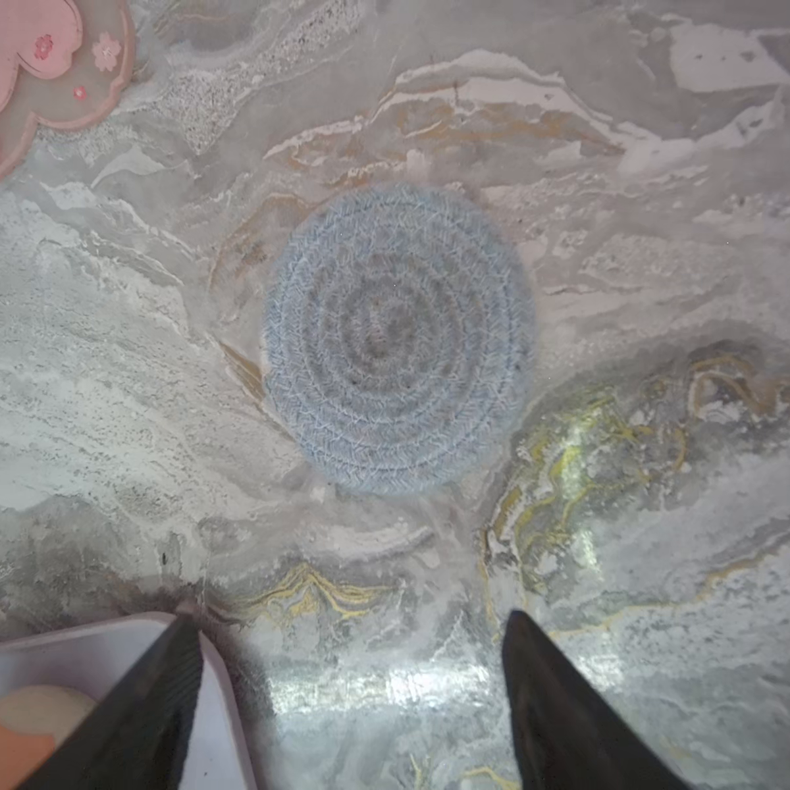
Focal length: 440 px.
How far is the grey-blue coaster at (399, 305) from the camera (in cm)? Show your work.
Physical size: about 10.1 cm
Edge pixels: (264, 338), (533, 338)
Apparent size = 533 - 264 = 269 px
Depth = focal length * physical size / apparent size = 440 * 10.1 / 269 = 16.5 cm
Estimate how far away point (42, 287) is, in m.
0.213
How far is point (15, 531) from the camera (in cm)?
22.1
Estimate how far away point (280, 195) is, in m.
0.182
